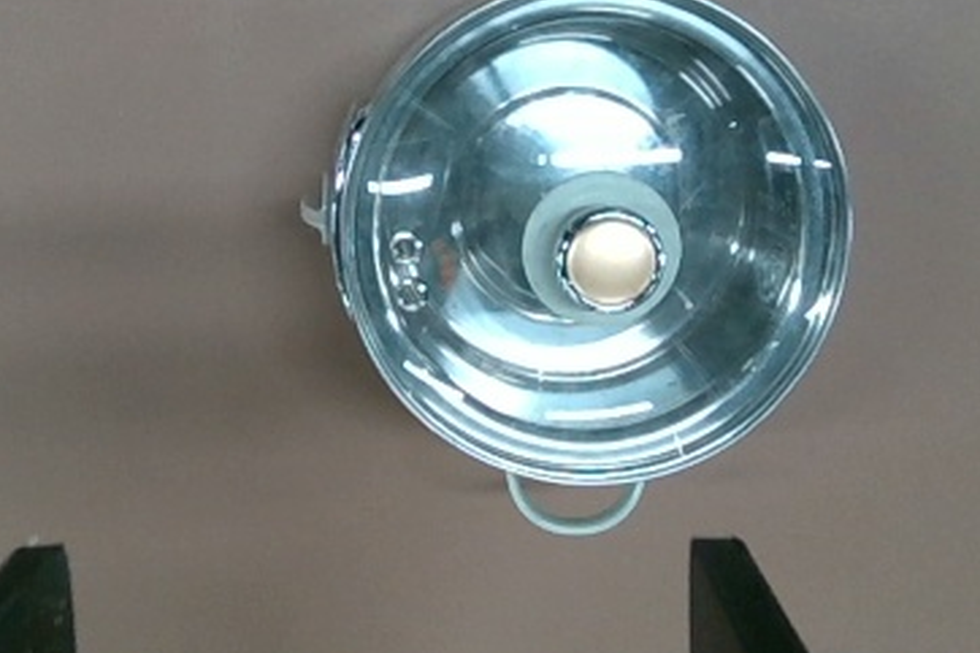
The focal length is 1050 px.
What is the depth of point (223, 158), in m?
0.619
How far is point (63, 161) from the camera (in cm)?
61.9
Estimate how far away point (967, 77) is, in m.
0.617
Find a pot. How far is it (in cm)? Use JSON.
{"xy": [586, 220], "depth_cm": 44.6}
